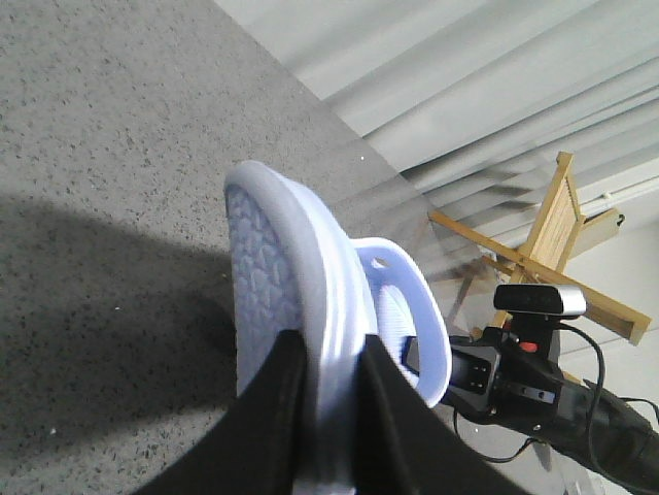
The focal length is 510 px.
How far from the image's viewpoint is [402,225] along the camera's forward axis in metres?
0.832

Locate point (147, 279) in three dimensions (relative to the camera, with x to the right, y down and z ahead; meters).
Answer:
(-0.102, 0.029, 0.285)

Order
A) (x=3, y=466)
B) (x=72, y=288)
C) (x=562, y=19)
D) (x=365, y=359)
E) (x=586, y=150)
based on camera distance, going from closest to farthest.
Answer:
(x=365, y=359) → (x=3, y=466) → (x=72, y=288) → (x=562, y=19) → (x=586, y=150)

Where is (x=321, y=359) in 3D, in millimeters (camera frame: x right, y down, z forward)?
(-2, 25, 97)

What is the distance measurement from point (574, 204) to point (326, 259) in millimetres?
1153

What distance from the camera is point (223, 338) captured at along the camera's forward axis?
325mm

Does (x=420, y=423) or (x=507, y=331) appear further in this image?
(x=507, y=331)

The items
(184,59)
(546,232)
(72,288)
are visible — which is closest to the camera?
(72,288)

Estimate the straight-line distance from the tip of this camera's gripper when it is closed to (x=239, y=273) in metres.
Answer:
0.039

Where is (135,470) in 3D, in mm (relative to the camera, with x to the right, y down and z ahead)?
(-89, 111, 235)

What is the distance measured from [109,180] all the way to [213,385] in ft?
0.432

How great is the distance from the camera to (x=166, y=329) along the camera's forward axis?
0.283m

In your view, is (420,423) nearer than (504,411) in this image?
Yes

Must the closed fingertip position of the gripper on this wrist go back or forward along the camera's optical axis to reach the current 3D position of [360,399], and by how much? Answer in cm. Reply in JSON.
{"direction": "back", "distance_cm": 2.1}

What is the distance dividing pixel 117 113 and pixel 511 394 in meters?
0.331

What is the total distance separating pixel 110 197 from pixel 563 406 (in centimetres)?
35.6

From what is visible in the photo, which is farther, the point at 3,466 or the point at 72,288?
the point at 72,288

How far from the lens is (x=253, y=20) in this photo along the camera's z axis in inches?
20.94

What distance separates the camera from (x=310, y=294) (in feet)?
0.348

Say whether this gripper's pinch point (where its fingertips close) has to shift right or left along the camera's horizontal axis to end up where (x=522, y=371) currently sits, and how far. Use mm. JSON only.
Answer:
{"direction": "right", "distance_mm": 146}

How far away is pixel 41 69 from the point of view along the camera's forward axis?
0.890ft

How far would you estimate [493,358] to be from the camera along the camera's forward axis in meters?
0.385

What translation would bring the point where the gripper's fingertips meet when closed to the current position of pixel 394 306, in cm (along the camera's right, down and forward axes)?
(4.1, 1.6, 19.9)

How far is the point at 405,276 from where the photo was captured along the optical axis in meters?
0.266

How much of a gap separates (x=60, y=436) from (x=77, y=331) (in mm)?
46

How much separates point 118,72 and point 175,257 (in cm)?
12.5

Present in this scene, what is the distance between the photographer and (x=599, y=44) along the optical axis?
0.725m
